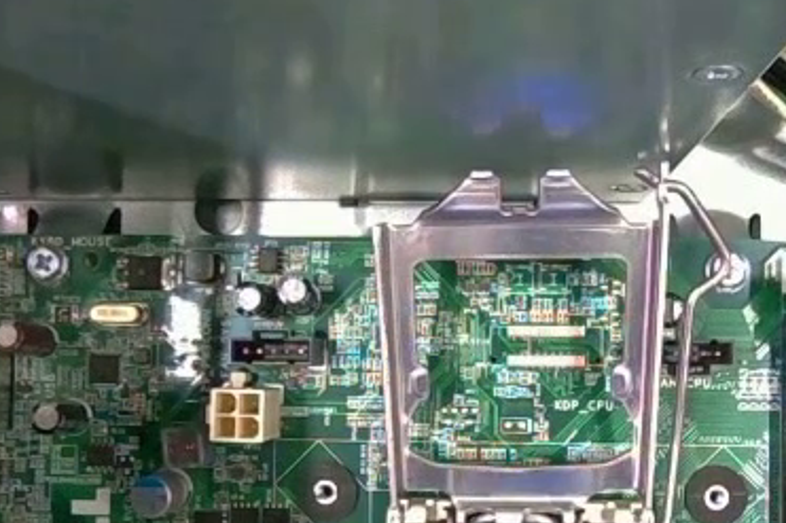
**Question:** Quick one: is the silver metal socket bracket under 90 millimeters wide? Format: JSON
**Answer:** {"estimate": true}

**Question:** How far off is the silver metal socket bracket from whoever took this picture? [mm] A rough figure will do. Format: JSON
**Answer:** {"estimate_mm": 157}

